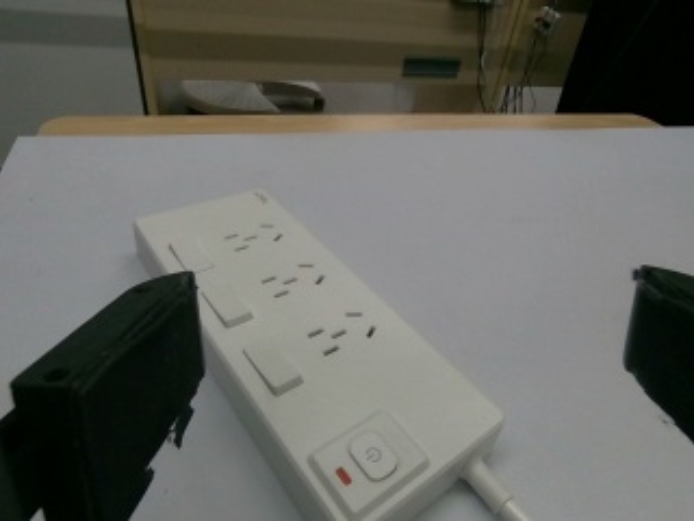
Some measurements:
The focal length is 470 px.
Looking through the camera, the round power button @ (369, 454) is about 7.0 in away.
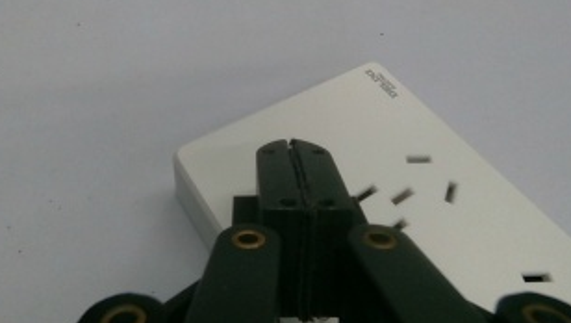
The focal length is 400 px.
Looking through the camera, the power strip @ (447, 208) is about 4.8 in away.
